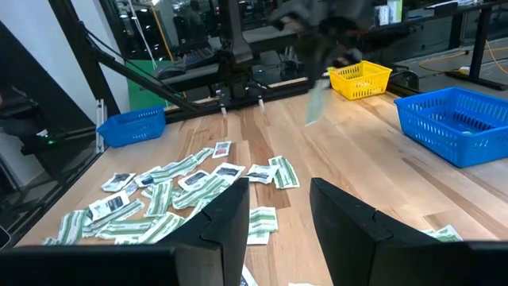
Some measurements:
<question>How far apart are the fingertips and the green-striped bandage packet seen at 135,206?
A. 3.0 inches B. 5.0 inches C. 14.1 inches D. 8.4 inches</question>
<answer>C. 14.1 inches</answer>
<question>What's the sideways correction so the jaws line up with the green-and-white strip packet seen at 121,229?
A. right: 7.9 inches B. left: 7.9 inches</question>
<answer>B. left: 7.9 inches</answer>
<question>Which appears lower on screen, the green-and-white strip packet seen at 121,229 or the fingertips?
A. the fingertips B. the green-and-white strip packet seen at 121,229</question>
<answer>B. the green-and-white strip packet seen at 121,229</answer>
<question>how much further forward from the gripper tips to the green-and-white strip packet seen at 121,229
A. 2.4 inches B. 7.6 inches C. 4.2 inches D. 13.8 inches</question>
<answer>B. 7.6 inches</answer>
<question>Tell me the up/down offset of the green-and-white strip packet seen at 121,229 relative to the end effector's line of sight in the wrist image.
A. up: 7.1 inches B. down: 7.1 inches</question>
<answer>B. down: 7.1 inches</answer>
